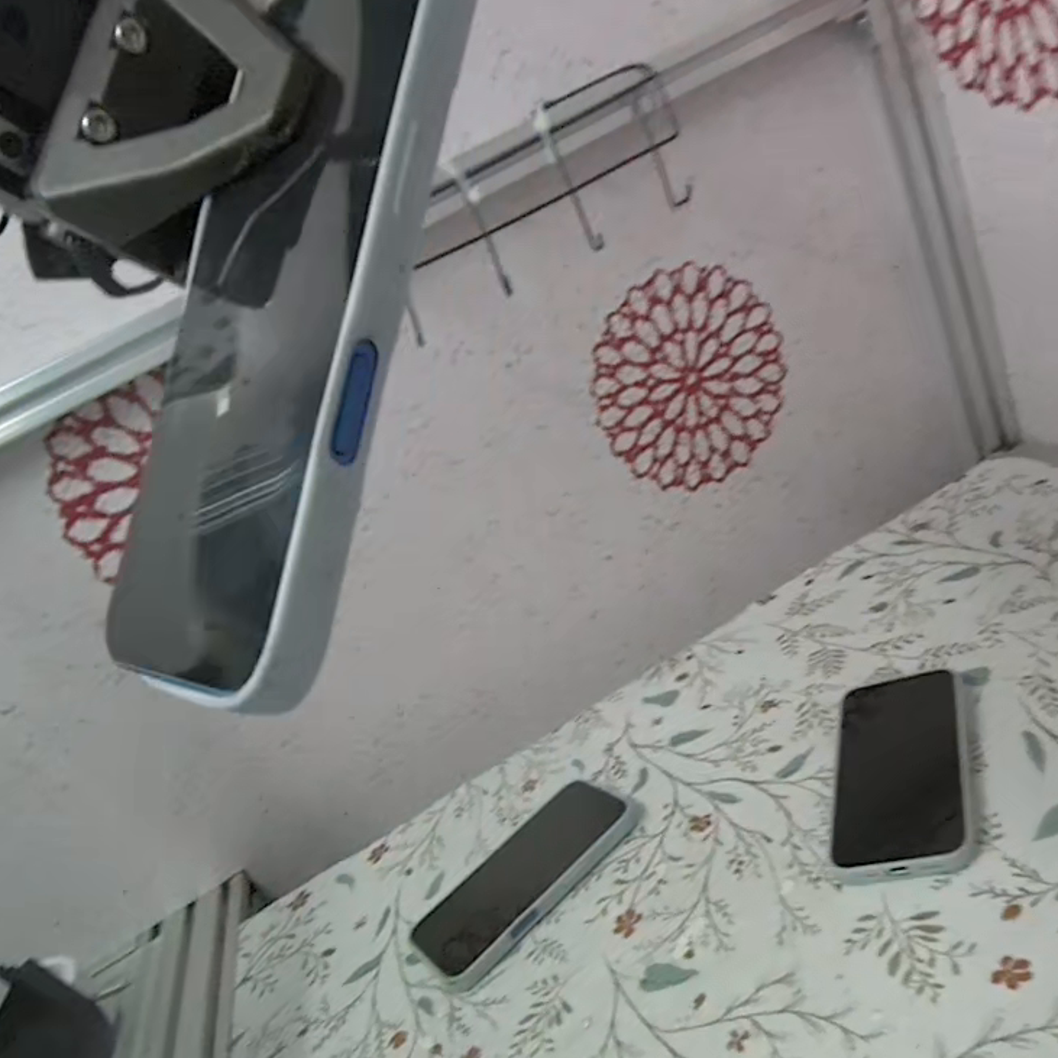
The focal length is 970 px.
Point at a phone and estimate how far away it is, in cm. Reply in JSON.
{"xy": [573, 831], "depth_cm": 62.1}
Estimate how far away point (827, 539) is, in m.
0.884
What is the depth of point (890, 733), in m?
0.570
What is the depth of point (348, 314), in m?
0.172
